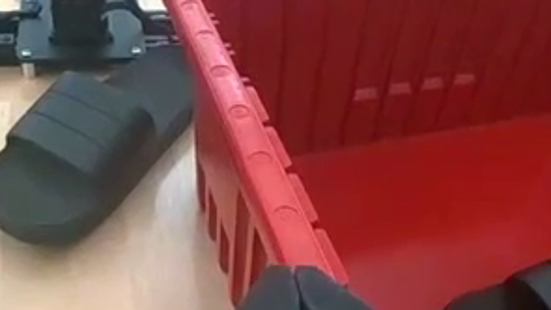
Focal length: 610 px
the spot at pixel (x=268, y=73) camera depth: 48.0 cm
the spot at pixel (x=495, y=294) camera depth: 41.7 cm
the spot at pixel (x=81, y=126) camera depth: 46.5 cm
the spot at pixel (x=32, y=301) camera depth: 41.2 cm
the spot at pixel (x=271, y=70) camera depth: 48.0 cm
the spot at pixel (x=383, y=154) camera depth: 56.2 cm
